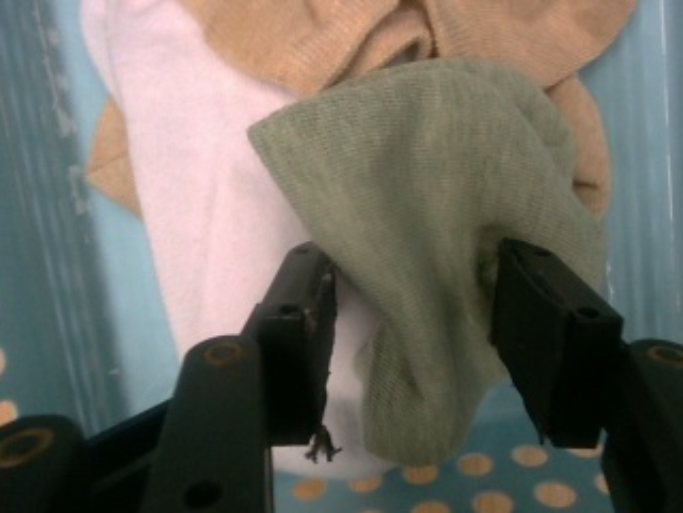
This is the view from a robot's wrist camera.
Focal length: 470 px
**Need depth of the green sock at pixel (432,204) from the camera. Give it in centimeters.**
9.6 cm

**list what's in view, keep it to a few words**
Soft knit fabric items, gripper jaws, dotted surface underneath

**Point (259,204) or point (387,131), farther from camera?**
point (259,204)

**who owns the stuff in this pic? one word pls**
Unknown

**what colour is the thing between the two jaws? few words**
Greyish green

